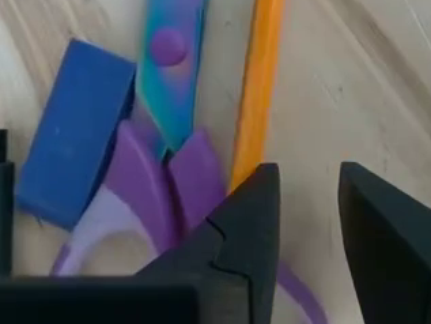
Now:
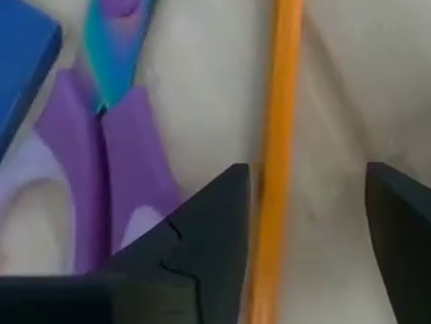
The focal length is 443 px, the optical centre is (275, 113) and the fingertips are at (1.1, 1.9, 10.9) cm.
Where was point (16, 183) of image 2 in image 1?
[94, 238]
